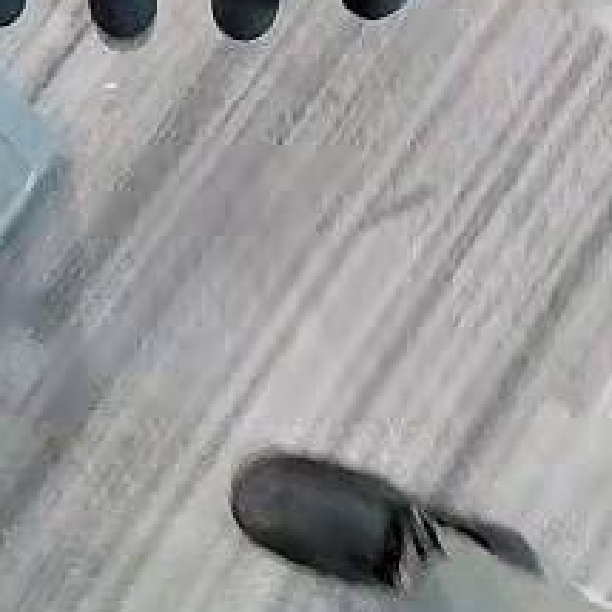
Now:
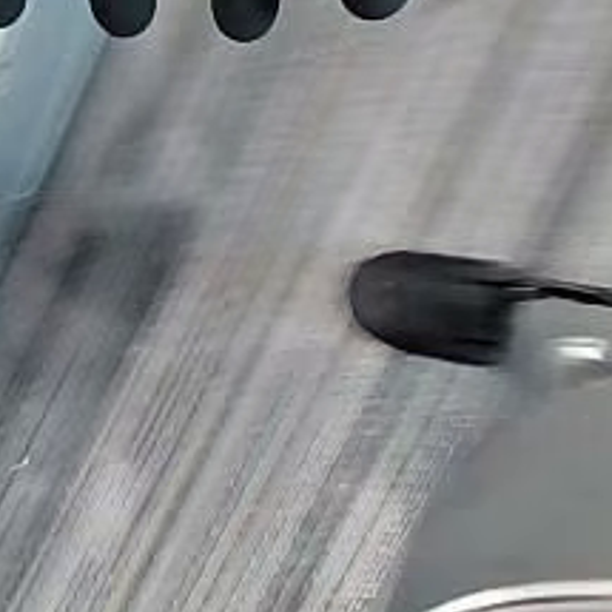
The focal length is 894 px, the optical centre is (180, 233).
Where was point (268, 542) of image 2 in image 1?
out of view
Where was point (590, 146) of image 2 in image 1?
[502, 382]
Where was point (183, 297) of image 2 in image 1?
[71, 478]
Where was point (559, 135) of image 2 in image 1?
[474, 366]
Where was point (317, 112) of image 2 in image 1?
[240, 302]
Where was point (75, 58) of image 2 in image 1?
[5, 208]
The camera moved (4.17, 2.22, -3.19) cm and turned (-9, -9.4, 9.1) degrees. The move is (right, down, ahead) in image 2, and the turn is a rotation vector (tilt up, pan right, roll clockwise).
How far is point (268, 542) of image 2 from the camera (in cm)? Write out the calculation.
In image 1: out of view, so can't triangulate
Depth by eye ≈ 59.1 cm
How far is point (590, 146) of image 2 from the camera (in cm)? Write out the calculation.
In image 1: (502, 382)
Lens distortion: small
With the camera's turn undone = (502, 382) rotated by (9, 9.4, -9.1) degrees = (685, 178)
Parallax in x = 685 − 590 = 95 px
Pixels from centre = 685 − 180 = 505 px
Depth = (focal length × move right − pixels from centre × move ahead) / parallax = (894 × 4.17 − 505 × (-3.19)) / 95 = (3727.98 − (-1610.95)) / 95 = 5338.93 / 95 = 56.2 cm
